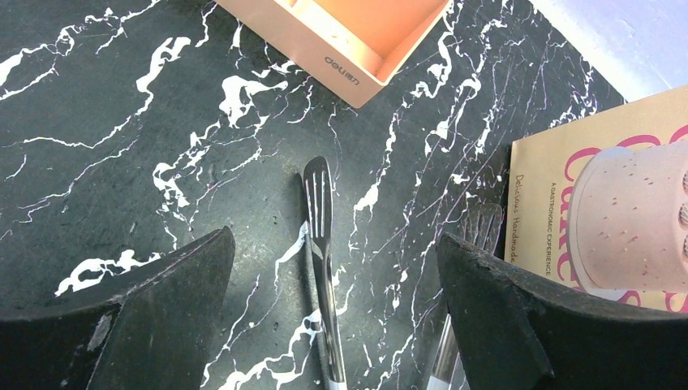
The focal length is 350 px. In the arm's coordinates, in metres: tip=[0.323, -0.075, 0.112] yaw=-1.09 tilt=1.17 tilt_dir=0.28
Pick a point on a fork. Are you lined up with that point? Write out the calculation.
Fork: pixel (318, 219)
Going straight down, the gripper lands at: (271, 259)
Gap right in the picture ≈ 0.033 m
Gap up in the picture ≈ 0.030 m
Picture right, in the arm's axes = (cos(yaw), sin(yaw)) = (cos(-1.09), sin(-1.09)) = (0.462, -0.887)
Picture up, in the arm's axes = (-sin(yaw), cos(yaw)) = (0.887, 0.462)
Move = gap right * picture right + gap up * picture up = 0.033 * (0.462, -0.887) + 0.030 * (0.887, 0.462) = (0.042, -0.015) m
New position = tip + move = (0.323, -0.075) + (0.042, -0.015) = (0.365, -0.090) m
Length of the move = sqrt(0.042^2 + (-0.015)^2) = 0.045 m
Lined up (within 0.02 m)? 0.045 >= 0.02, so no
